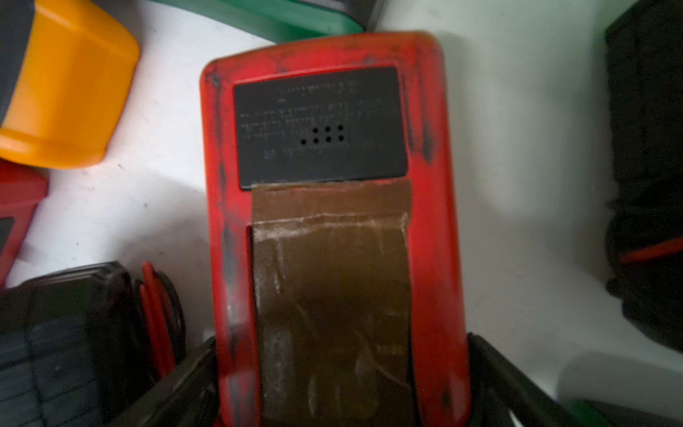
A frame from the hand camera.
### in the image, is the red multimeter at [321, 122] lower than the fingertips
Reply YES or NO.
NO.

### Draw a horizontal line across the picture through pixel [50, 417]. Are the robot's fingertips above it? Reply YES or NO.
YES.

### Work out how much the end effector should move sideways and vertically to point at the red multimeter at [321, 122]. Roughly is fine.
Slide 7 mm left and 78 mm up.

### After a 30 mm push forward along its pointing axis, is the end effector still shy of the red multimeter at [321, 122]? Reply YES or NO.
NO

